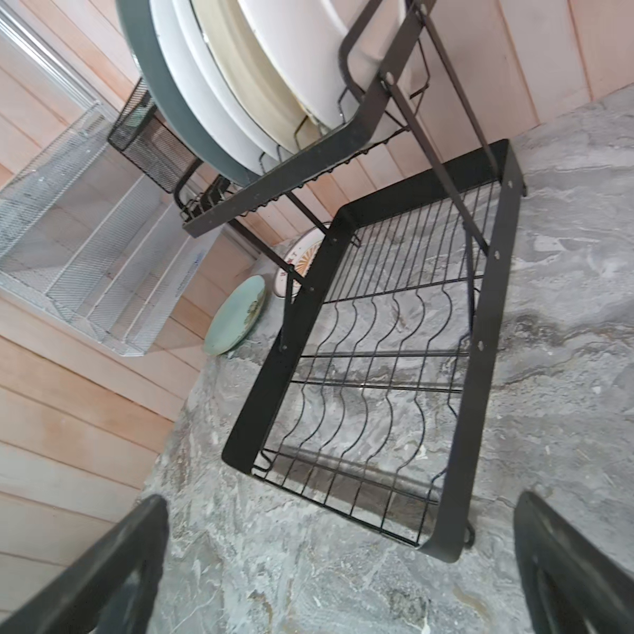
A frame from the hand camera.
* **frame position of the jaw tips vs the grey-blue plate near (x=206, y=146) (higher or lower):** Lower.
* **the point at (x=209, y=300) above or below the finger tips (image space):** Above.
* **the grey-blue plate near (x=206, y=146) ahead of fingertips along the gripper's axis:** 24.8 cm.
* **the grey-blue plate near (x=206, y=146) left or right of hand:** Left.
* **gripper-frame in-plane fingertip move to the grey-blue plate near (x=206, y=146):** 10.2 cm left; 7.0 cm up.
